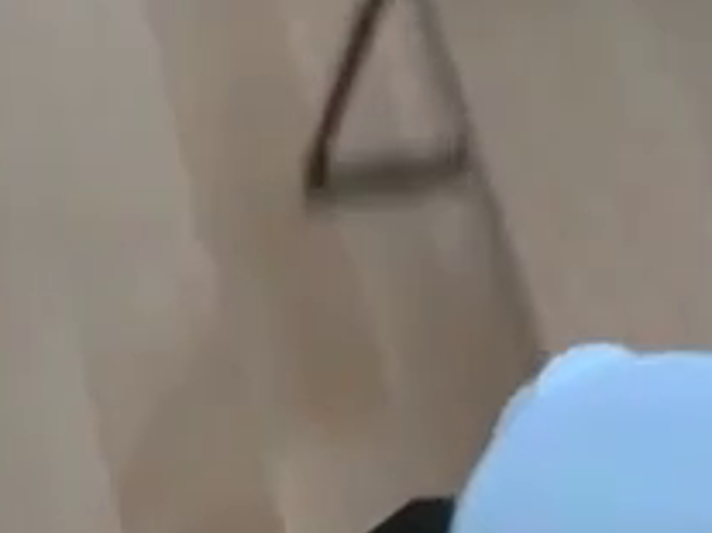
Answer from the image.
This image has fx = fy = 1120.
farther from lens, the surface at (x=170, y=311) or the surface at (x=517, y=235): The surface at (x=170, y=311).
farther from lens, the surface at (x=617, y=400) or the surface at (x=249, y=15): The surface at (x=249, y=15).
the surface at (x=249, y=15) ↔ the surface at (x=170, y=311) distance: 0.126 metres.
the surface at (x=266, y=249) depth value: 0.411 metres.
